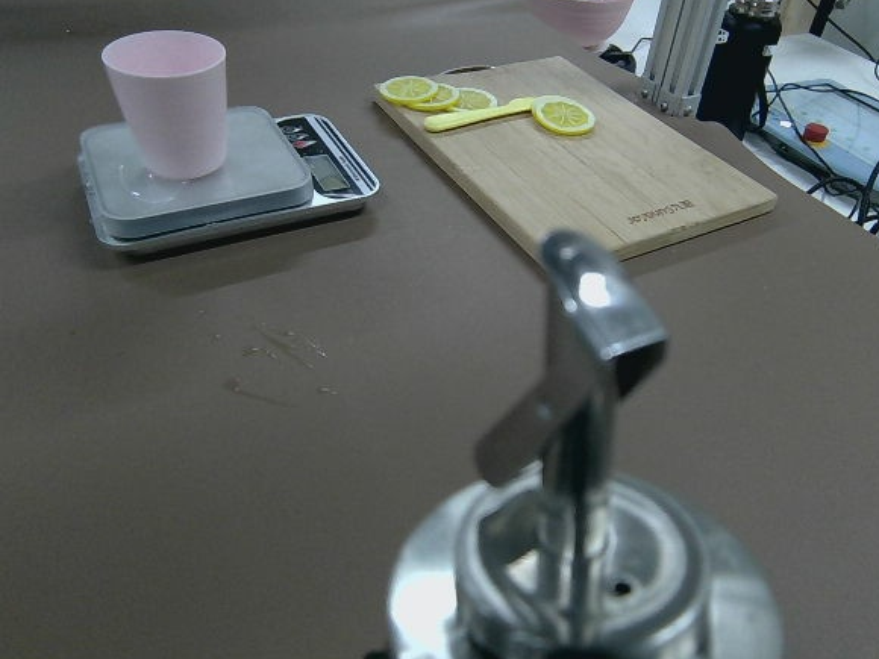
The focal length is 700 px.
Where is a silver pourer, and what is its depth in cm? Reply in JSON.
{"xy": [561, 559], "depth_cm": 14.6}
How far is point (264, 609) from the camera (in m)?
0.31
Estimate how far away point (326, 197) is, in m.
0.54
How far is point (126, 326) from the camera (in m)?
0.44
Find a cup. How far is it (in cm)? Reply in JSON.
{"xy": [179, 78], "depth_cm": 44.2}
